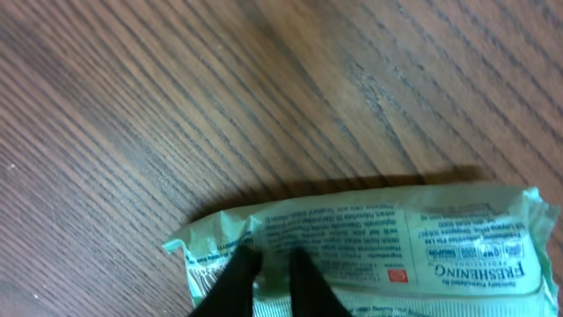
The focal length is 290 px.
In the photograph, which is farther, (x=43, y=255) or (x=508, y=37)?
(x=43, y=255)

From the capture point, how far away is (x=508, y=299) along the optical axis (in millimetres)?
77

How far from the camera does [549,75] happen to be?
0.307 ft

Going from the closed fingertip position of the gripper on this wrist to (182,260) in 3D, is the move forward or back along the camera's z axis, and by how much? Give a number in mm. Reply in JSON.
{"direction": "forward", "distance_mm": 22}

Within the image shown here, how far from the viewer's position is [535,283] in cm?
7.6

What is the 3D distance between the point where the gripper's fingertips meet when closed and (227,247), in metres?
0.018

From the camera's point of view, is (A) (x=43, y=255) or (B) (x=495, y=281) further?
(A) (x=43, y=255)

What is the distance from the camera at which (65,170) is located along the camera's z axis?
0.109 m

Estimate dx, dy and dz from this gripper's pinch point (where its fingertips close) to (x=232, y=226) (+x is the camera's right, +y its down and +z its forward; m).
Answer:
(-0.016, -0.011, 0.004)

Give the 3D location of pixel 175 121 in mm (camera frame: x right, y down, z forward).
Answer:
(-37, -13, 102)

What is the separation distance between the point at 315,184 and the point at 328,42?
0.162 ft

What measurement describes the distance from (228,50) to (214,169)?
0.042 meters

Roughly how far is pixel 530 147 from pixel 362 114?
0.200 feet

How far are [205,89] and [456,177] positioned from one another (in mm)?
96

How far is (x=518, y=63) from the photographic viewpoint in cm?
9.3

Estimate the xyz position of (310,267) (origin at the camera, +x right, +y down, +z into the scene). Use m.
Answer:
(0.008, 0.030, 0.077)

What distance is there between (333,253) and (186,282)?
68mm

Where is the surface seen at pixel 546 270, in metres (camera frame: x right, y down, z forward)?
(0.073, 0.031, 0.078)

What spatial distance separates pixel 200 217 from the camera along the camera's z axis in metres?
0.112

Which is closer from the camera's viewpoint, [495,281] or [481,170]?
[495,281]

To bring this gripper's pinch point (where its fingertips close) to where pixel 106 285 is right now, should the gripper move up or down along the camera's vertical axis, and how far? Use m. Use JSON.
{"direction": "down", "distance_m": 0.020}

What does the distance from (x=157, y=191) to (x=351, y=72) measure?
0.083 m

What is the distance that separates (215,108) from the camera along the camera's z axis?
0.329 feet

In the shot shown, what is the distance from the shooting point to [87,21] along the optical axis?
9.4 centimetres

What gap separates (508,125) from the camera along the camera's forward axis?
9.8 centimetres
